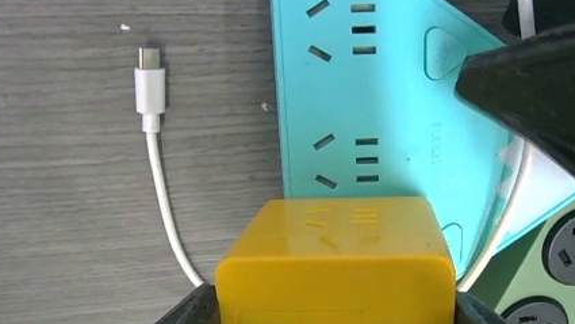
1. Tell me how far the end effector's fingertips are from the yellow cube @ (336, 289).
~0.8 inches
